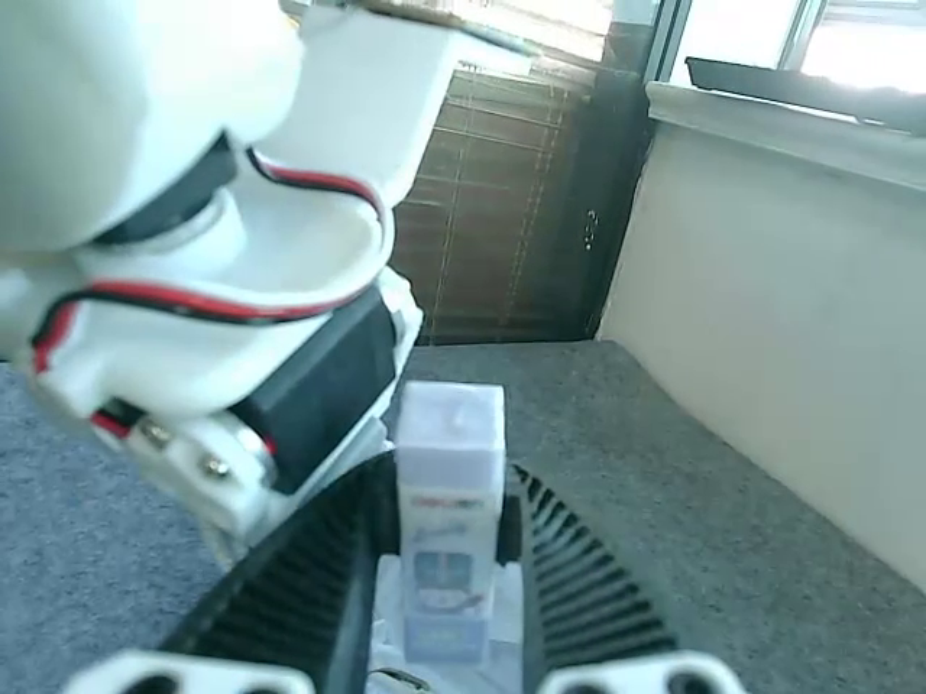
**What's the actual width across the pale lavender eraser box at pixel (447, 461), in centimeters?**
roughly 1.7 centimeters

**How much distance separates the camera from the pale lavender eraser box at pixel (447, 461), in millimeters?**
roughly 108 millimeters

